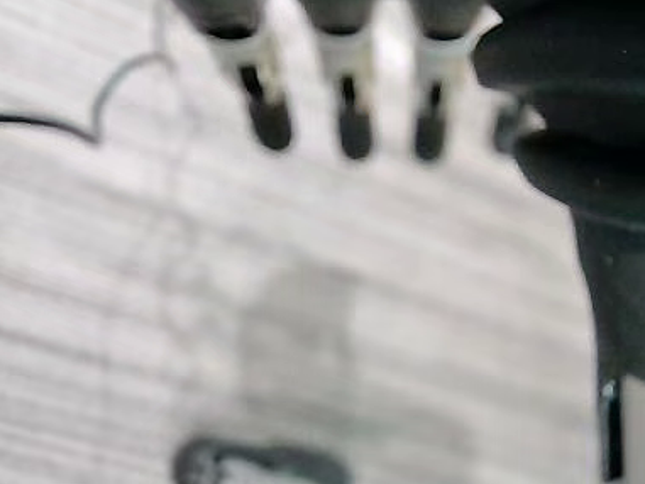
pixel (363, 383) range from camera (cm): 60.2
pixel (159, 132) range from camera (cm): 61.6
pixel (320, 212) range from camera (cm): 63.8
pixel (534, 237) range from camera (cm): 70.2
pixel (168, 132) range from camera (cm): 61.8
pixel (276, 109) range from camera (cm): 19.0
